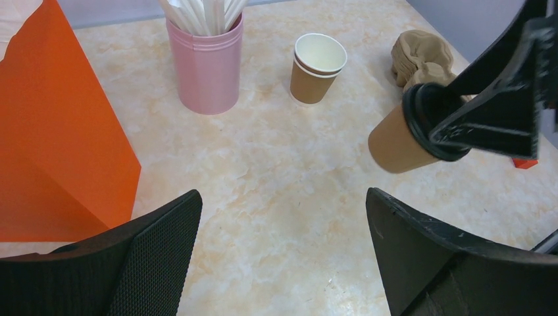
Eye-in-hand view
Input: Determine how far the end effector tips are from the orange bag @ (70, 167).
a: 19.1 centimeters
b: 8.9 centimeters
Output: a: 19.1 centimeters
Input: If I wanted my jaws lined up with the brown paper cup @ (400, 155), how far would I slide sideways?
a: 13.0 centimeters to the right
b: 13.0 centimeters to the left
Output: a: 13.0 centimeters to the right
